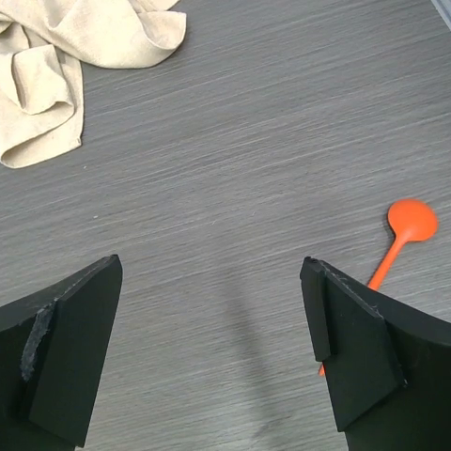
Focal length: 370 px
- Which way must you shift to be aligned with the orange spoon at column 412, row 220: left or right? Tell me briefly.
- Right, as far as I can tell.
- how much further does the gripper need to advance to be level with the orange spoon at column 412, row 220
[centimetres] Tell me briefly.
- 12.3 centimetres.
